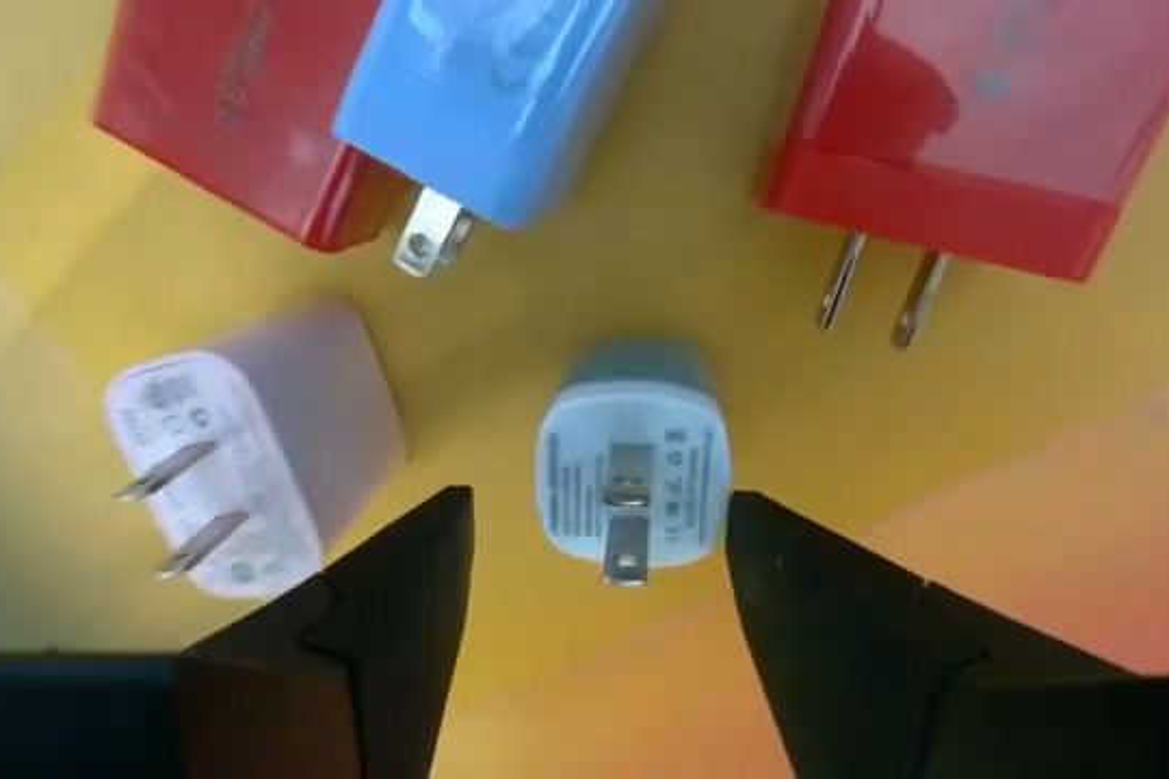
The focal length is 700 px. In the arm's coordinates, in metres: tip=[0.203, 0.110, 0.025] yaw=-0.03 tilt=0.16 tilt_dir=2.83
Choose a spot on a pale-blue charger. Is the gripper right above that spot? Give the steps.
Pale-blue charger: at (635, 459)
Going straight down, the gripper lands at: (597, 517)
Gap right in the image ≈ 0.006 m
Gap up in the image ≈ 0.010 m
Image right, in the arm's axes = (cos(yaw), sin(yaw)) = (cos(-0.03), sin(-0.03)) = (1.000, -0.030)
Image up, in the arm's axes = (-sin(yaw), cos(yaw)) = (0.030, 1.000)
Move = gap right * image right + gap up * image up = 0.006 * (1.000, -0.030) + 0.010 * (0.030, 1.000) = (0.006, 0.010) m
Goal = tip + move = (0.203, 0.110) + (0.006, 0.010) = (0.209, 0.120) m
Distance to move = sqrt(0.006^2 + 0.010^2) = 0.012 m
Lined up (within 0.02 m)? 0.012 < 0.02, so yes
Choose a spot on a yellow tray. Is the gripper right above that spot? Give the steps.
Yellow tray: at (481, 371)
Going straight down, the gripper lands at: (597, 517)
Gap right in the image ≈ -0.026 m
Gap up in the image ≈ 0.012 m
Image right, in the arm's axes = (cos(yaw), sin(yaw)) = (cos(-0.03), sin(-0.03)) = (1.000, -0.030)
Image up, in the arm's axes = (-sin(yaw), cos(yaw)) = (0.030, 1.000)
Move = gap right * image right + gap up * image up = -0.026 * (1.000, -0.030) + 0.012 * (0.030, 1.000) = (-0.026, 0.013) m
Goal = tip + move = (0.203, 0.110) + (-0.026, 0.013) = (0.177, 0.123) m
Distance to move = sqrt((-0.026)^2 + 0.013^2) = 0.029 m
Lined up (within 0.02 m)? 0.029 >= 0.02, so no
